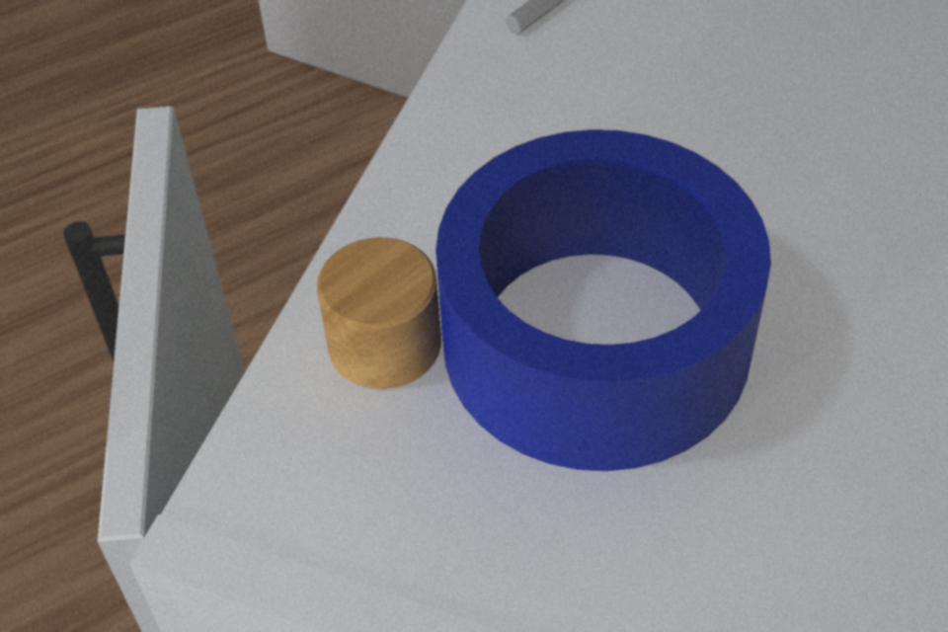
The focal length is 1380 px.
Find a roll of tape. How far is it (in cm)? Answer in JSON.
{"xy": [600, 216], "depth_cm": 47.1}
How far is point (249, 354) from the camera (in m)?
0.713
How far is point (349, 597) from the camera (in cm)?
40.6
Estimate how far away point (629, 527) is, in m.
0.419
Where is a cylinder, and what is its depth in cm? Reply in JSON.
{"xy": [380, 312], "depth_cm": 43.0}
